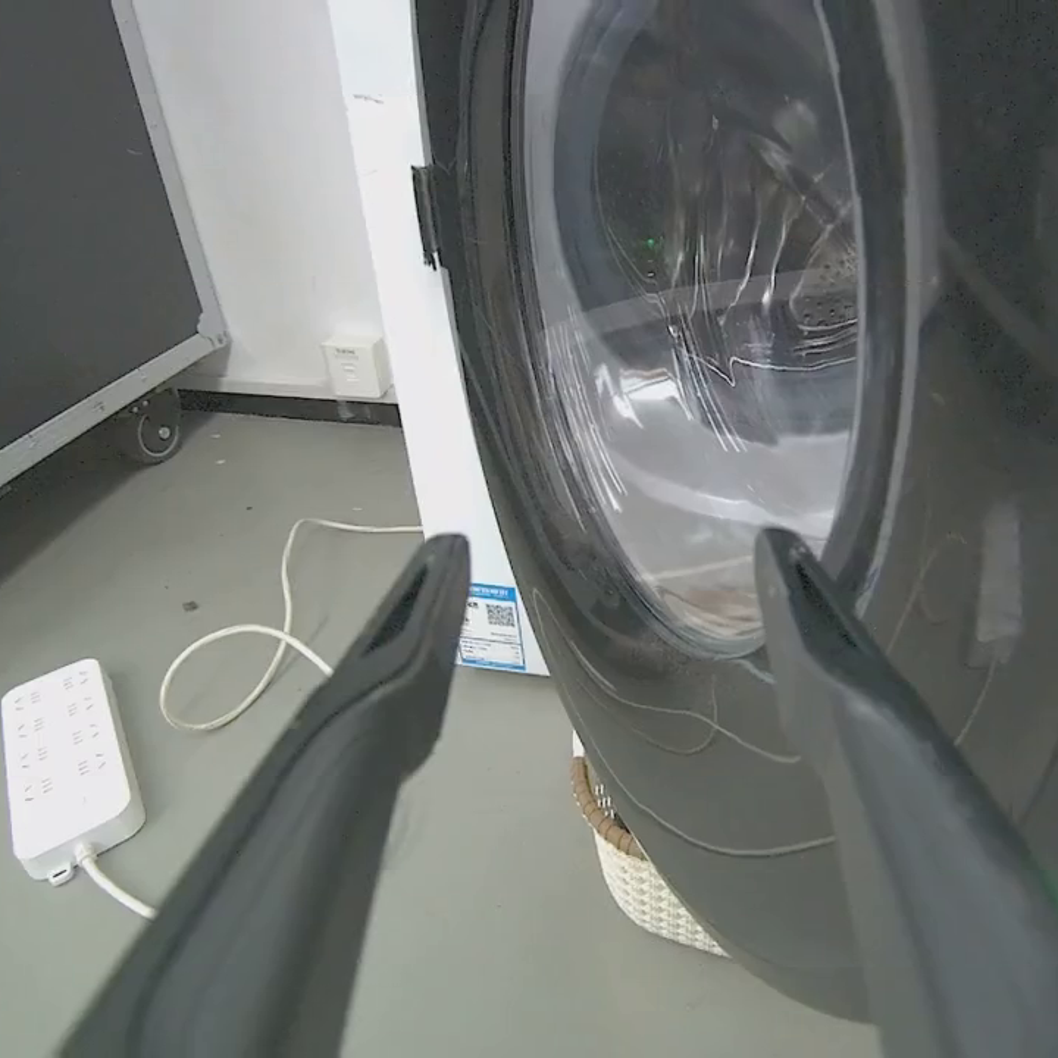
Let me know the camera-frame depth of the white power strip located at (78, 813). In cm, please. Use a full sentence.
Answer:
The white power strip located at (78, 813) sits 60.1 centimeters from the camera.
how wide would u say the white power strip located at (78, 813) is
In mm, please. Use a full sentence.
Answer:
The real width of the white power strip located at (78, 813) is roughly 104 millimeters.
